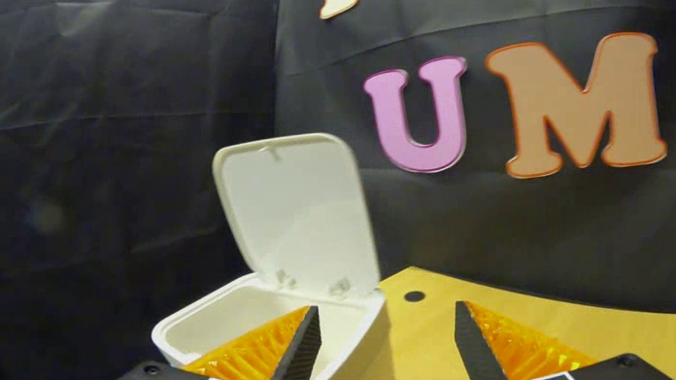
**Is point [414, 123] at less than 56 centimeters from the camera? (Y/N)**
N

